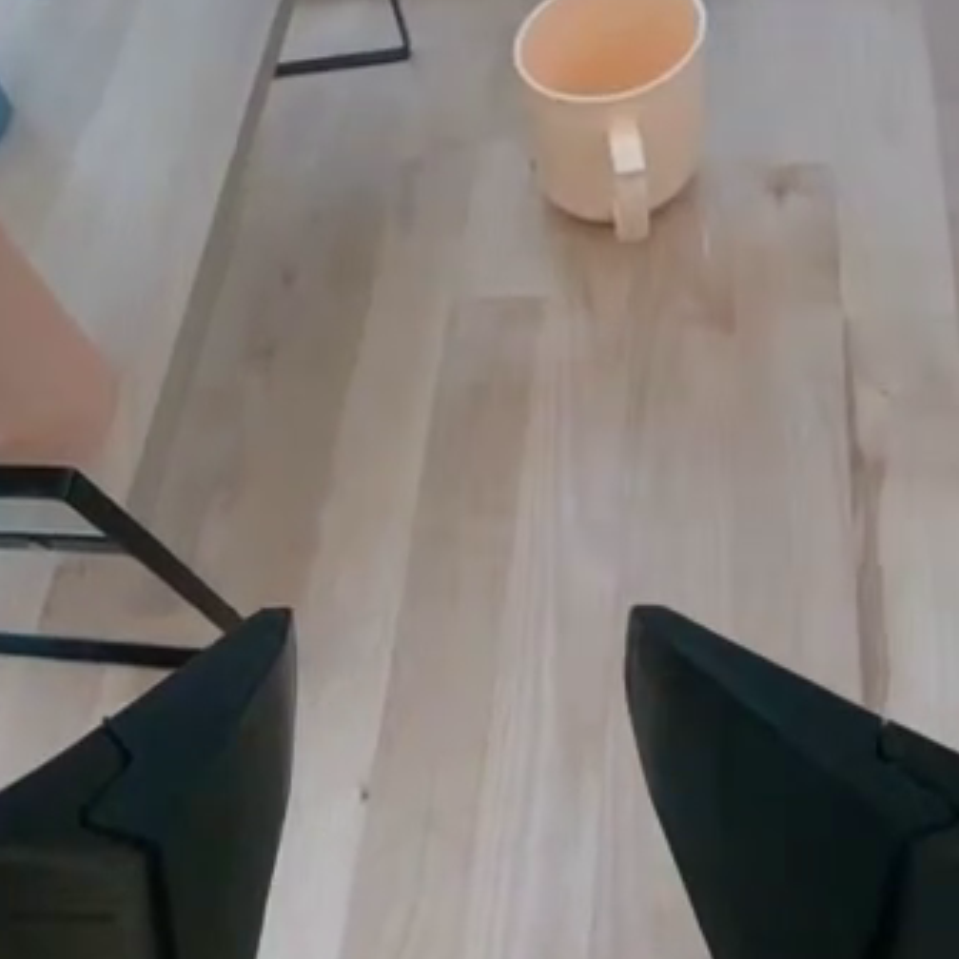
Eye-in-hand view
the handle at 623,132 separation from fingertips	36 centimeters
sideways and up-down TCP shift to the cup at 612,38	10 centimeters to the right, then 11 centimeters up
gripper approach offset of the cup at 612,38	41 centimeters
